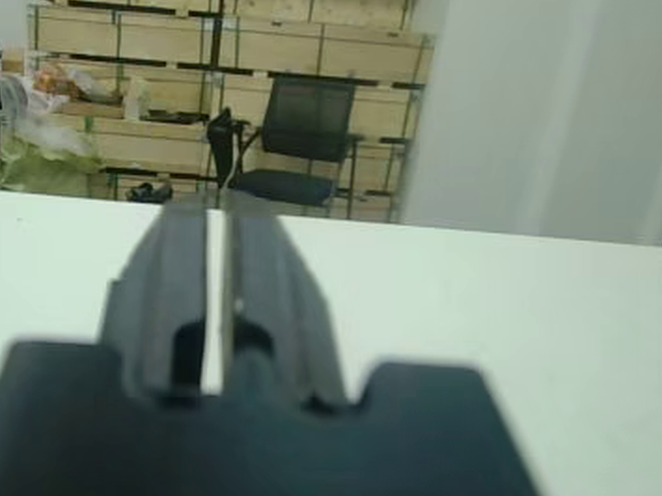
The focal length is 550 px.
Prompt: Give me the range from the camera to the point at column 69, row 64. I need it in m.
Response: around 2.2 m

Prompt: Need depth of the point at column 0, row 289 from the camera. I need it in m.
Response: around 0.3 m

Prompt: Please report the distance between the lens and the point at column 273, row 30. I need it in m.
Response: around 2.3 m

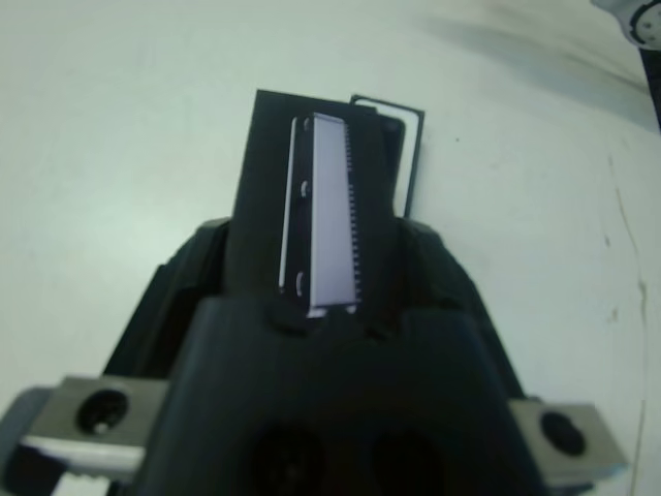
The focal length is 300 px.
Prompt: Give me the range from the camera to the point at column 588, row 312. I need it in m.
Response: around 0.2 m

Prompt: Need depth of the point at column 475, row 229 from the camera. I need it in m.
Response: around 0.2 m

Prompt: Please report the distance between the lens and the point at column 542, row 60. I need it in m.
Response: around 0.3 m

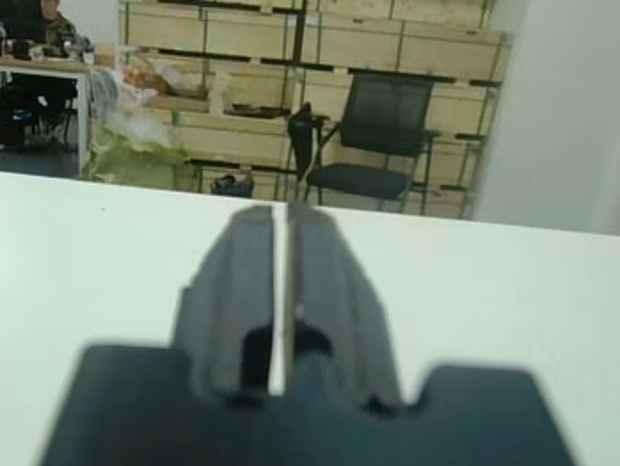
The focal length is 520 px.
Prompt: Give me the range from the camera to the point at column 57, row 128. I need it in m.
Response: around 3.1 m

Prompt: Need depth of the point at column 548, row 217 from the camera. I need it in m.
Response: around 2.2 m

Prompt: Please report the distance between the lens and the point at column 373, row 157. I need it in m.
Response: around 2.2 m

